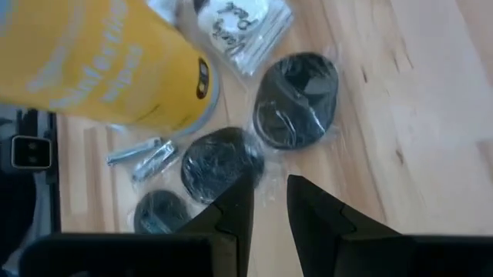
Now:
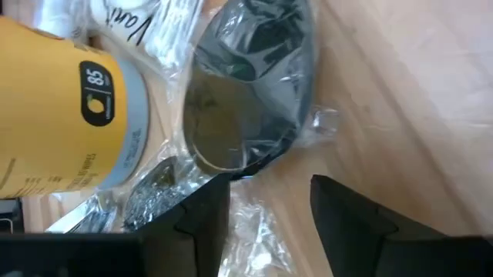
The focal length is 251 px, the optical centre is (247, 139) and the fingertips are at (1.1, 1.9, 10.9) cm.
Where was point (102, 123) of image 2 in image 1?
[201, 97]
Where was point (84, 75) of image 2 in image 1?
[200, 67]
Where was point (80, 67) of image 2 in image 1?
[199, 61]
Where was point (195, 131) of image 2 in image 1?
[265, 120]
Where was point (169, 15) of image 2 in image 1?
[254, 44]
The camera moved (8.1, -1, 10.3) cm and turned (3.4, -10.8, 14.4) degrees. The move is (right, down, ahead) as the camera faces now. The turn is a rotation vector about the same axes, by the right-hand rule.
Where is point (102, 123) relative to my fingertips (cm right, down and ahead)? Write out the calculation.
Same point in image 1: (201, 97)
Lens distortion: small
With the camera's turn undone = (201, 97) rotated by (-3.4, 10.8, -14.4) degrees = (242, 119)
Disparity in x = 242 - 102 = 140 px
Pixels from centre = 242 - 247 = -5 px
Depth = (focal length × move right - pixels from centre × move ahead) / disparity = (251 × 8.1 - (-5) × 10.3) / 140 = (2033.1 - (-51.5)) / 140 = 2084.6 / 140 = 14.9 cm
Right of the camera = (x - centre x) × depth / focal length = (102 - 247) × 14.9 / 251 = -8.6 cm
Down from the camera = (y - centre y) × depth / focal length = (123 - 139) × 14.9 / 251 = -0.9 cm
From the fingertips = (right, down, depth) - fingertips = (-8.6, -0.9, 14.9) - (1.1, 1.9, 10.9) = (-9.7, -2.8, 4.0) cm
Between the fingers? no
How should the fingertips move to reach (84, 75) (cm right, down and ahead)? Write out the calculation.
Same point in image 1: (200, 67)
Lens distortion: small
With the camera's turn undone = (200, 67) rotated by (-3.4, 10.8, -14.4) degrees = (234, 92)
Disparity in x = 234 - 84 = 150 px
Pixels from centre = 234 - 247 = -13 px
Depth = (focal length × move right - pixels from centre × move ahead) / disparity = (251 × 8.1 - (-13) × 10.3) / 150 = (2033.1 - (-133.9)) / 150 = 2167 / 150 = 14.4 cm
Right of the camera = (x - centre x) × depth / focal length = (84 - 247) × 14.4 / 251 = -9.4 cm
Down from the camera = (y - centre y) × depth / focal length = (75 - 139) × 14.4 / 251 = -3.7 cm
From the fingertips = (right, down, depth) - fingertips = (-9.4, -3.7, 14.4) - (1.1, 1.9, 10.9) = (-10.5, -5.6, 3.5) cm
Between the fingers? no
